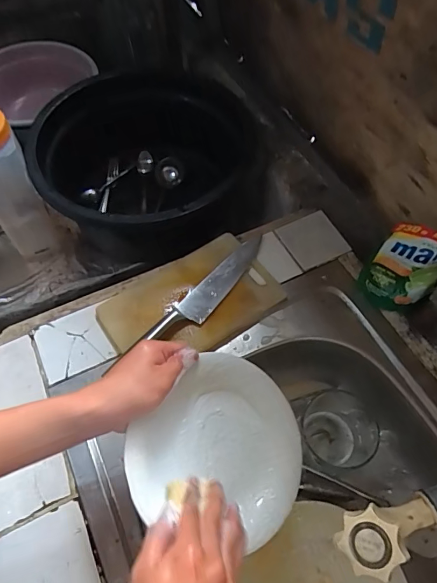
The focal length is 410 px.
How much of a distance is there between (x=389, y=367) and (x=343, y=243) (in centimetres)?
20.9

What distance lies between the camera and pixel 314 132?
761 mm

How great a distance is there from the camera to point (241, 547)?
382 mm

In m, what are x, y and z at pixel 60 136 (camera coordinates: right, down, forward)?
(-0.341, -0.333, 0.892)

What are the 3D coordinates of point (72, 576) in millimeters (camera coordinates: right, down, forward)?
(-154, 302, 439)

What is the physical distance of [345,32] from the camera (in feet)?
1.79

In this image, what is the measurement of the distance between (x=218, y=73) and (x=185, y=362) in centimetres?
78.6

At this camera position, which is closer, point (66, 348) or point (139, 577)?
point (139, 577)

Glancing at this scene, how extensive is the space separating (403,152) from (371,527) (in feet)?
1.48

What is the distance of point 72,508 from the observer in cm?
47.3

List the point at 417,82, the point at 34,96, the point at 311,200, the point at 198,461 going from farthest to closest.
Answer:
the point at 34,96 → the point at 311,200 → the point at 417,82 → the point at 198,461

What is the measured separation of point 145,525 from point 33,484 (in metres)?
0.21

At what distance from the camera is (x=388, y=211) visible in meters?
0.65

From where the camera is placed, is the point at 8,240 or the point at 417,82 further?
the point at 8,240

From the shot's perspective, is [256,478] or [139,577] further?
[256,478]

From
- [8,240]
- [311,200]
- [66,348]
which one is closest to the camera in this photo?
[66,348]

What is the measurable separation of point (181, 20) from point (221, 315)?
0.96m

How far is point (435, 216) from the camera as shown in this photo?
55.2 centimetres

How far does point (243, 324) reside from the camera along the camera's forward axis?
587 mm

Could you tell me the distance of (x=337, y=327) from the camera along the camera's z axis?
59.8 centimetres

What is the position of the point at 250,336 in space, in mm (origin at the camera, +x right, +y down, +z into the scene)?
(46, 64, 591)

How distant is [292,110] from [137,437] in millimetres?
680

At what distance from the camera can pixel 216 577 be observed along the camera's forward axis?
323mm
